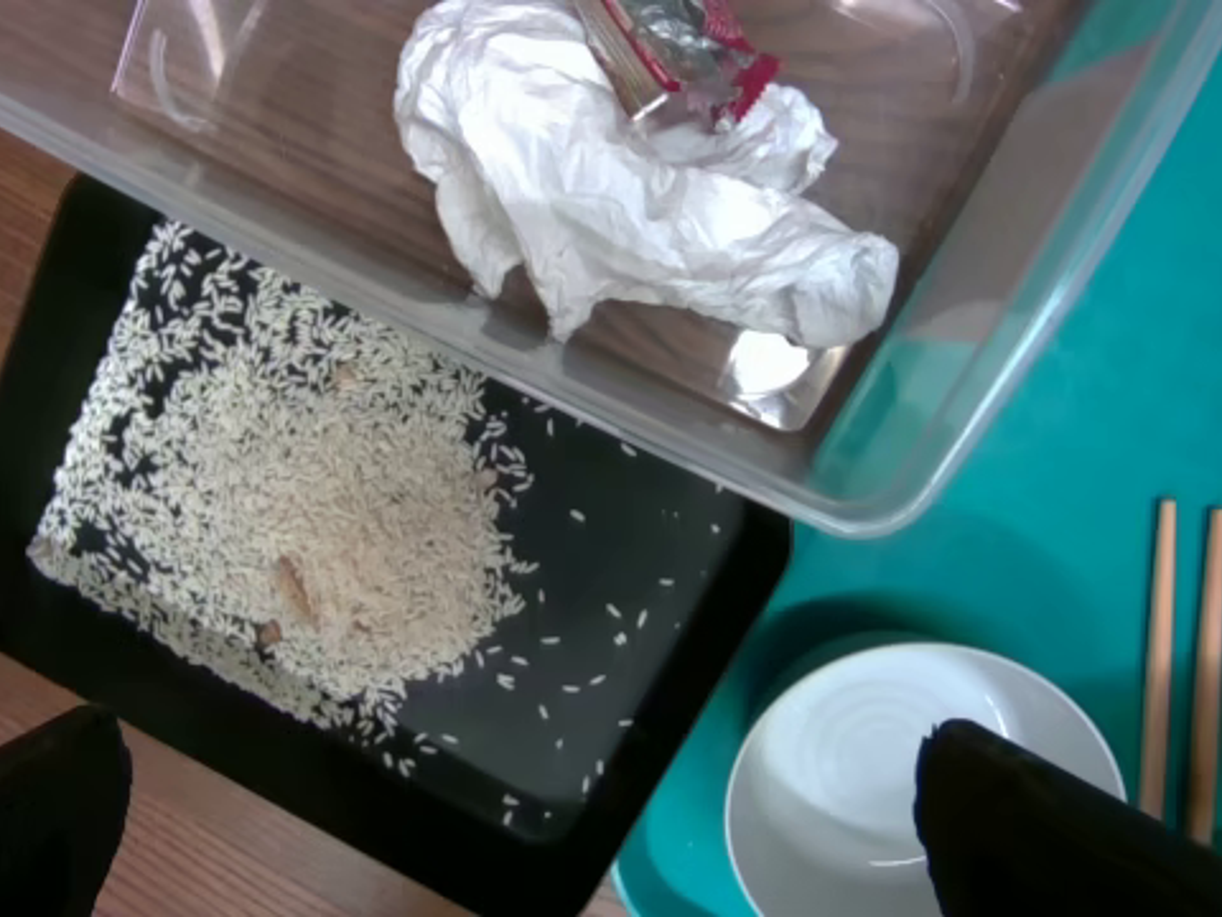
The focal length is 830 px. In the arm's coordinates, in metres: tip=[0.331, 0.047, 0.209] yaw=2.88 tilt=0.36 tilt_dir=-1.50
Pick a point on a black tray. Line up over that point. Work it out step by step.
Black tray: at (528, 867)
Where the gripper would land: (597, 483)
Gap right in the image ~ -0.024 m
Gap up in the image ~ -0.152 m
Image right, in the arm's axes = (cos(yaw), sin(yaw)) = (cos(2.88), sin(2.88)) = (-0.966, 0.259)
Image up, in the arm's axes = (-sin(yaw), cos(yaw)) = (-0.259, -0.966)
Move = gap right * image right + gap up * image up = -0.024 * (-0.966, 0.259) + (-0.152) * (-0.259, -0.966) = (0.063, 0.141) m
New position = tip + move = (0.331, 0.047) + (0.063, 0.141) = (0.394, 0.188) m
Distance to move = sqrt(0.063**2 + 0.141**2) = 0.154 m
Already lined up (within 0.02 m)? 0.154 >= 0.02, so no
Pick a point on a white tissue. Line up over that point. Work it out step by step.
White tissue: at (663, 217)
Where the gripper would land: (597, 483)
Gap right in the image ~ 0.020 m
Gap up in the image ~ 0.087 m
Image right, in the arm's axes = (cos(yaw), sin(yaw)) = (cos(2.88), sin(2.88)) = (-0.966, 0.259)
Image up, in the arm's axes = (-sin(yaw), cos(yaw)) = (-0.259, -0.966)
Move = gap right * image right + gap up * image up = 0.020 * (-0.966, 0.259) + 0.087 * (-0.259, -0.966) = (-0.042, -0.079) m
New position = tip + move = (0.331, 0.047) + (-0.042, -0.079) = (0.289, -0.032) m
Distance to move = sqrt((-0.042)**2 + (-0.079)**2) = 0.089 m
Already lined up (within 0.02 m)? 0.089 >= 0.02, so no
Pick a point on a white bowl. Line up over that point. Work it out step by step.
White bowl: at (826, 854)
Where the gripper would land: (597, 483)
Gap right in the image ~ 0.089 m
Gap up in the image ~ -0.139 m
Image right, in the arm's axes = (cos(yaw), sin(yaw)) = (cos(2.88), sin(2.88)) = (-0.966, 0.259)
Image up, in the arm's axes = (-sin(yaw), cos(yaw)) = (-0.259, -0.966)
Move = gap right * image right + gap up * image up = 0.089 * (-0.966, 0.259) + (-0.139) * (-0.259, -0.966) = (-0.050, 0.157) m
New position = tip + move = (0.331, 0.047) + (-0.050, 0.157) = (0.281, 0.204) m
Distance to move = sqrt((-0.050)**2 + 0.157**2) = 0.165 m
Already lined up (within 0.02 m)? 0.165 >= 0.02, so no
